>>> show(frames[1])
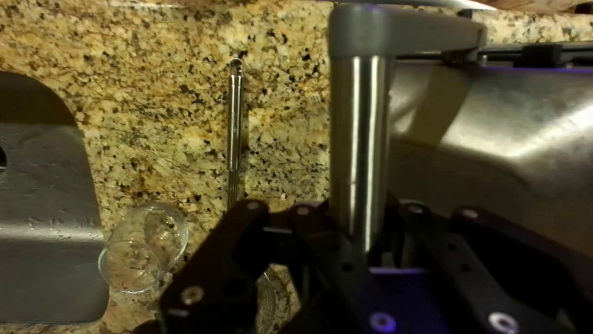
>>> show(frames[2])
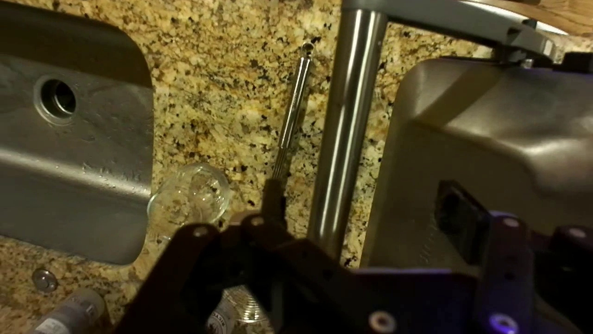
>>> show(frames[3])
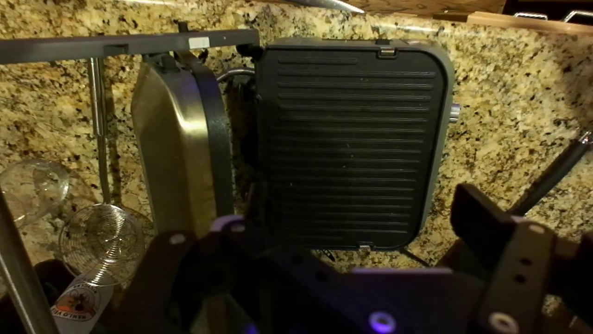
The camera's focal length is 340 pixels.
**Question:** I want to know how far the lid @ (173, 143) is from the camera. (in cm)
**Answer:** 24.0

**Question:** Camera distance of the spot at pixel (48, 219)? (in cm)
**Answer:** 59.9

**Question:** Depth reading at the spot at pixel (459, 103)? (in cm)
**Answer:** 51.6

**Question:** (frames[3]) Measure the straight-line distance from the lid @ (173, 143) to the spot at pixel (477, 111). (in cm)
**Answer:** 46.4

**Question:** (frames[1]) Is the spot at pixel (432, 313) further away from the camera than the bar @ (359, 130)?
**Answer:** no

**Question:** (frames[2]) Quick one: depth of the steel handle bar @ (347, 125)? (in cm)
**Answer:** 15.1

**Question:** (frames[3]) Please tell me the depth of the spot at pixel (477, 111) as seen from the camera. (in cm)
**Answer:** 52.1

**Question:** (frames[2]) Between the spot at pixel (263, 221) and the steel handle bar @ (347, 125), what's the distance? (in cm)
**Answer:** 6.0

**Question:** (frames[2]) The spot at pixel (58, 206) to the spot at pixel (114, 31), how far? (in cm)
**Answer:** 43.8

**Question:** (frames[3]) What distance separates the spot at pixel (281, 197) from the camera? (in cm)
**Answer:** 47.6

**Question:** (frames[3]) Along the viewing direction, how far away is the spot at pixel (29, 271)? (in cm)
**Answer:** 27.5

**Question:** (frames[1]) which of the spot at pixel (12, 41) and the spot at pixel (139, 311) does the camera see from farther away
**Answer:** spot at pixel (139, 311)

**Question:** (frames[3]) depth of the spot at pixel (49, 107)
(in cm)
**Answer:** 51.5

